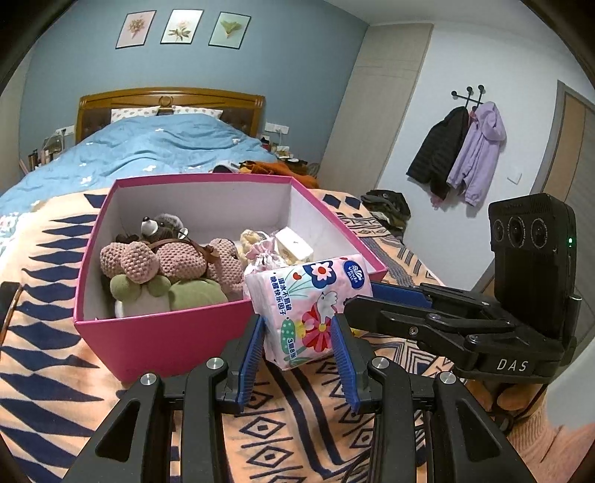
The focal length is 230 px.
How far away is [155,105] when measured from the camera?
128.3 centimetres

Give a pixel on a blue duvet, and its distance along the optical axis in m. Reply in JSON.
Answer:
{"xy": [156, 148], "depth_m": 0.936}

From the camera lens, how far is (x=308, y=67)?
162.9 centimetres

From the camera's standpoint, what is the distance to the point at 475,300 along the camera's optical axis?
13.6cm

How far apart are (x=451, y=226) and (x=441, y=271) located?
32.1 cm

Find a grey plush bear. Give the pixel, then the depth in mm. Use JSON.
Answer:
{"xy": [163, 224], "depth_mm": 262}

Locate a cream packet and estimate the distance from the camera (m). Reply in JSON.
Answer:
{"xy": [293, 246], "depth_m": 0.282}

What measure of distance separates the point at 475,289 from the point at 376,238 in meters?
1.162

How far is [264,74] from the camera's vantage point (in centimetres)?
156.3

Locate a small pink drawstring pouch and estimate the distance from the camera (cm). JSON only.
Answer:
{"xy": [262, 256], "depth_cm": 26.0}

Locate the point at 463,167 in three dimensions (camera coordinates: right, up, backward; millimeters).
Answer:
(988, 569, -1024)

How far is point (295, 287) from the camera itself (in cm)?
11.7

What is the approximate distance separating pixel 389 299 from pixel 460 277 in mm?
1502

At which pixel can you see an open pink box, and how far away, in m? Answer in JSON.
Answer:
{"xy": [178, 334], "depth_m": 0.141}

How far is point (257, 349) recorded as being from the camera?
0.317 feet

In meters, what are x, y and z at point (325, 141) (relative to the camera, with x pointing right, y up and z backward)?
(0.296, 1.344, -2.285)

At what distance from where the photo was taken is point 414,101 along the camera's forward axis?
131.0 cm

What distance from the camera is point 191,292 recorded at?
0.650 ft

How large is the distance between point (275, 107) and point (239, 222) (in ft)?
6.671

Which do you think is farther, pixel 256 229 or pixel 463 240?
pixel 463 240

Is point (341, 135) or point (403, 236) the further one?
point (341, 135)

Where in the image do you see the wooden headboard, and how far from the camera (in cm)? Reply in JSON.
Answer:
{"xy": [167, 100], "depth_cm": 131.5}

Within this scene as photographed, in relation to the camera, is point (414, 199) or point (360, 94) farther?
point (360, 94)
